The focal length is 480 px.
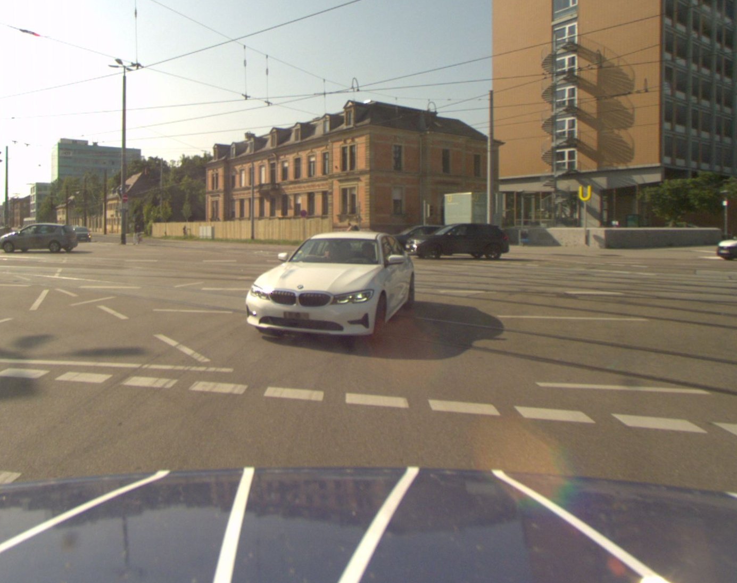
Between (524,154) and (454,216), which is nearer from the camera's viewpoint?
(454,216)

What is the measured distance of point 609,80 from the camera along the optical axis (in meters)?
58.0

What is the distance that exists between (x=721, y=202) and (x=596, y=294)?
47463mm

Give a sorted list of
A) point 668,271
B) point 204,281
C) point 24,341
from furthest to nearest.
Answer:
point 668,271
point 204,281
point 24,341

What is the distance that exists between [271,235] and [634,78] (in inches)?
1622

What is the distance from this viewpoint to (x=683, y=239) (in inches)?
1719

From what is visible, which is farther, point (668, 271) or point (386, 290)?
point (668, 271)

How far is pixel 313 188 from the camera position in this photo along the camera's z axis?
53.0 meters

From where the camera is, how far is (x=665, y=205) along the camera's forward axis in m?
54.4

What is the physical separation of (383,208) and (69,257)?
30.9m

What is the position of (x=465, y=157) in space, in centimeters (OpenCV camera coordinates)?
(950, -1415, 5341)

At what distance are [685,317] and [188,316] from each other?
9.48 meters

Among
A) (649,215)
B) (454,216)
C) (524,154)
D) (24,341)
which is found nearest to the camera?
(24,341)

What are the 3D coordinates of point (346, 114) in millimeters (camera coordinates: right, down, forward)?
(-2455, -17518, 47078)

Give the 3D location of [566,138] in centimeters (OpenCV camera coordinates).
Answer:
(2112, -1745, 5961)

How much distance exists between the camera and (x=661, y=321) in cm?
1046

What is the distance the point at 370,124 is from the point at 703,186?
106 feet

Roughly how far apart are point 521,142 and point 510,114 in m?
4.01

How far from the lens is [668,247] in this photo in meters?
40.1

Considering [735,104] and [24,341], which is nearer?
[24,341]

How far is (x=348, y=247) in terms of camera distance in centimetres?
873

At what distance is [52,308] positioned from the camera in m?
8.64

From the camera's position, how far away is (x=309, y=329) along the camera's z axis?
6.72 meters
